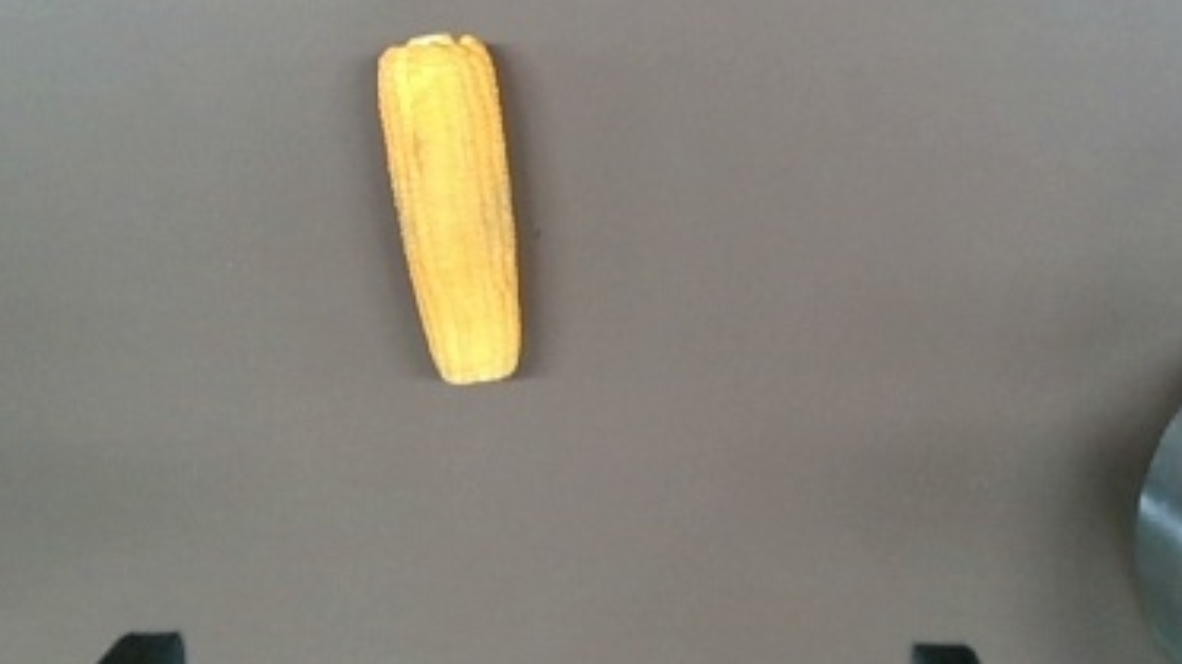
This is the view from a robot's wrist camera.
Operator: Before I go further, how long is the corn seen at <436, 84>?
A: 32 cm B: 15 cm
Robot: B
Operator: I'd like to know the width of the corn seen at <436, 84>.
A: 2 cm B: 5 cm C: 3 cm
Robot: B
